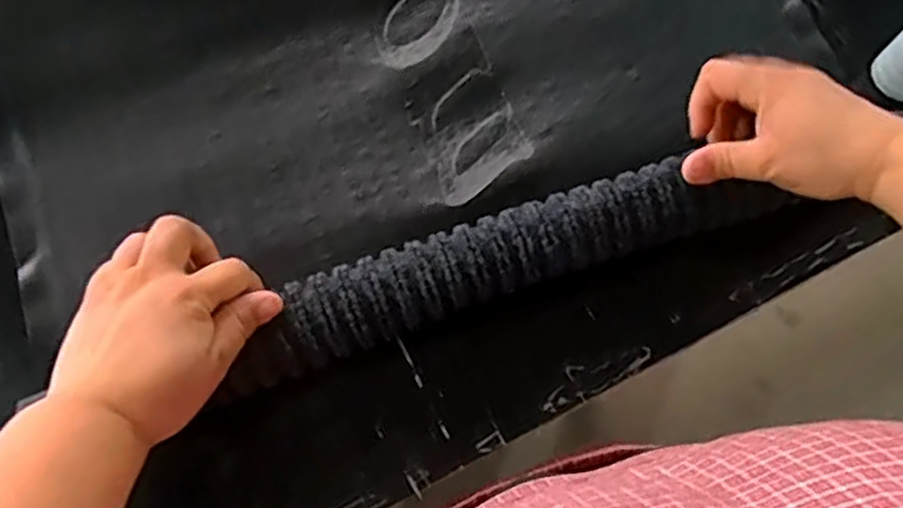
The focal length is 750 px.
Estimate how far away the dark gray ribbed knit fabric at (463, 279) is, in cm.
47.0
